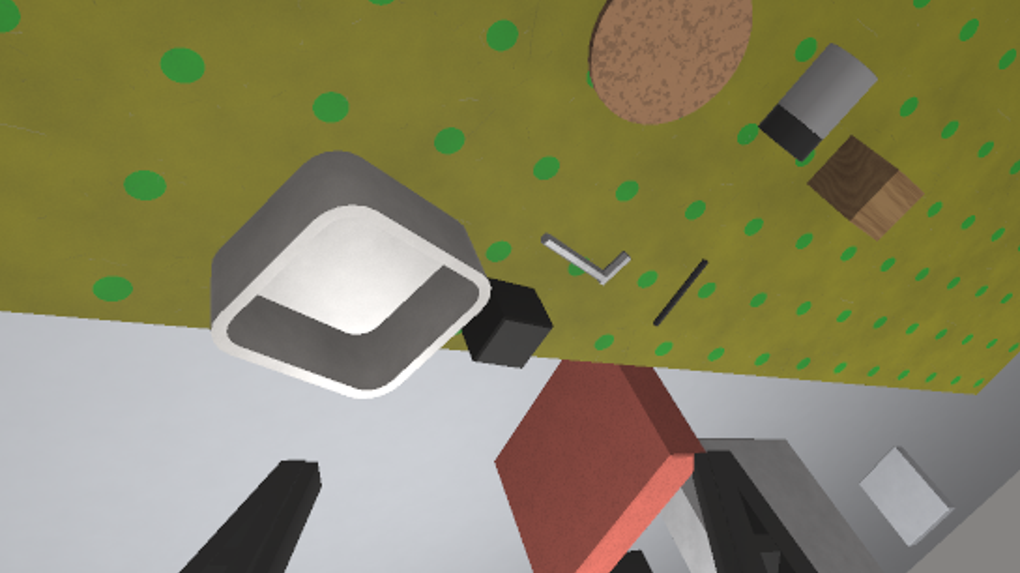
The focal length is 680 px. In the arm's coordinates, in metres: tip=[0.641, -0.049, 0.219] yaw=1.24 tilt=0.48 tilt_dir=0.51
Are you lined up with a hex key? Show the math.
Hex key: pixel (586, 263)
Going straight down, the gripper lands at: (339, 9)
Gap right in the picture ≈ 0.108 m
Gap up in the picture ≈ -0.175 m
Picture right, in the arm's axes = (cos(yaw), sin(yaw)) = (cos(1.24), sin(1.24)) = (0.325, 0.946)
Picture up, in the arm's axes = (-sin(yaw), cos(yaw)) = (-0.946, 0.325)
Move = gap right · picture right + gap up · picture up = 0.108 · (0.325, 0.946) + (-0.175) · (-0.946, 0.325) = (0.201, 0.045) m
Goal = tip + move = (0.641, -0.049) + (0.201, 0.045) = (0.842, -0.004) m
Distance to move = √(0.201² + 0.045²) = 0.206 m
Lined up (within 0.02 m)? 0.206 ≥ 0.02, so no
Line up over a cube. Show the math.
Cube: pixel (508, 326)
Going straight down, the gripper lands at: (339, 9)
Gap right in the picture ≈ 0.048 m
Gap up in the picture ≈ -0.175 m
Picture right, in the arm's axes = (cos(yaw), sin(yaw)) = (cos(1.24), sin(1.24)) = (0.325, 0.946)
Picture up, in the arm's axes = (-sin(yaw), cos(yaw)) = (-0.946, 0.325)
Move = gap right · picture right + gap up · picture up = 0.048 · (0.325, 0.946) + (-0.175) · (-0.946, 0.325) = (0.181, -0.011) m
Goal = tip + move = (0.641, -0.049) + (0.181, -0.011) = (0.822, -0.060) m
Distance to move = √(0.181² + (-0.011)²) = 0.181 m
Lined up already (within 0.02 m)? 0.181 ≥ 0.02, so no
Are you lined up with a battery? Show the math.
Battery: pixel (818, 102)
Going straight down, the gripper lands at: (339, 9)
Gap right in the picture ≈ 0.236 m
Gap up in the picture ≈ -0.082 m
Picture right, in the arm's axes = (cos(yaw), sin(yaw)) = (cos(1.24), sin(1.24)) = (0.325, 0.946)
Picture up, in the arm's axes = (-sin(yaw), cos(yaw)) = (-0.946, 0.325)
Move = gap right · picture right + gap up · picture up = 0.236 · (0.325, 0.946) + (-0.082) · (-0.946, 0.325) = (0.154, 0.197) m
Goal = tip + move = (0.641, -0.049) + (0.154, 0.197) = (0.795, 0.148) m
Distance to move = √(0.154² + 0.197²) = 0.250 m
Lined up (within 0.02 m)? 0.250 ≥ 0.02, so no
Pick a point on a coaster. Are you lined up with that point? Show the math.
Coaster: pixel (670, 36)
Going straight down, the gripper lands at: (339, 9)
Gap right in the picture ≈ 0.152 m
Gap up in the picture ≈ -0.038 m
Picture right, in the arm's axes = (cos(yaw), sin(yaw)) = (cos(1.24), sin(1.24)) = (0.325, 0.946)
Picture up, in the arm's axes = (-sin(yaw), cos(yaw)) = (-0.946, 0.325)
Move = gap right · picture right + gap up · picture up = 0.152 · (0.325, 0.946) + (-0.038) · (-0.946, 0.325) = (0.085, 0.131) m
Goal = tip + move = (0.641, -0.049) + (0.085, 0.131) = (0.726, 0.082) m
Distance to move = √(0.085² + 0.131²) = 0.156 m
Lined up (within 0.02 m)? 0.156 ≥ 0.02, so no
